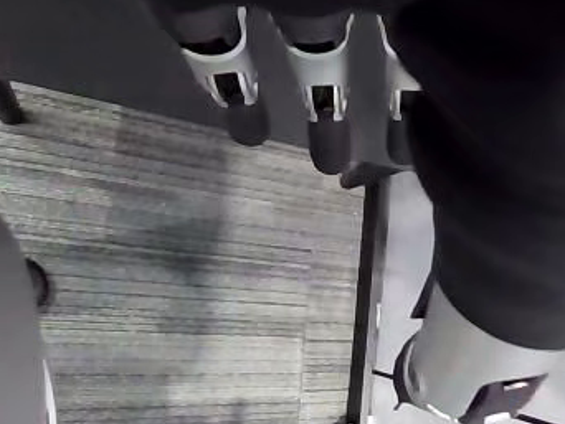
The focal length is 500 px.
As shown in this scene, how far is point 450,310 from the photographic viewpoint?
0.291 feet

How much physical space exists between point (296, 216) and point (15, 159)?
0.997ft

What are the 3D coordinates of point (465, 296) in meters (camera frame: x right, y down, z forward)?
(0.030, 0.014, 0.080)

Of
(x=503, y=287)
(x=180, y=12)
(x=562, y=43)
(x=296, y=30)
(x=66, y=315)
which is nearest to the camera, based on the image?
(x=562, y=43)

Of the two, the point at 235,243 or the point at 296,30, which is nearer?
the point at 296,30

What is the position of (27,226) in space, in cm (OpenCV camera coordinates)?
(-25.5, 1.8, 59.1)

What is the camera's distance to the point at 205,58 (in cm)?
14.0

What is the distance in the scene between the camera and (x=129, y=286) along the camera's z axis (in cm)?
61.2

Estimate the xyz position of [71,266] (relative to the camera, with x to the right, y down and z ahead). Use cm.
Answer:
(-21.7, 6.0, 59.8)

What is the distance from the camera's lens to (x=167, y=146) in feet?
2.103

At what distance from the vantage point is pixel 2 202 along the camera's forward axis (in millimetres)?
589

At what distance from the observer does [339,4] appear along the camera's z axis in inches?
2.90

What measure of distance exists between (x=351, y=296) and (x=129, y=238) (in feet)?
0.927

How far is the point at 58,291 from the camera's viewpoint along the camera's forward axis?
592mm

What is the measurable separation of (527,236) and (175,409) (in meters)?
0.619

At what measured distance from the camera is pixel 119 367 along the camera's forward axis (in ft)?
1.977

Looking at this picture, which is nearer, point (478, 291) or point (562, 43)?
point (562, 43)

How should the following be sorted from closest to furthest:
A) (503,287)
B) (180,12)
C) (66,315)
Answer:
(503,287) → (180,12) → (66,315)

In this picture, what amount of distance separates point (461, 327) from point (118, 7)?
0.809 feet

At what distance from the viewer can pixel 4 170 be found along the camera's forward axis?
1.940ft

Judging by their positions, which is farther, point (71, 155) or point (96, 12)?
point (71, 155)

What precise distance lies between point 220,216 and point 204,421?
245 millimetres

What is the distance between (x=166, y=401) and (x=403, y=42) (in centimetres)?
61.8
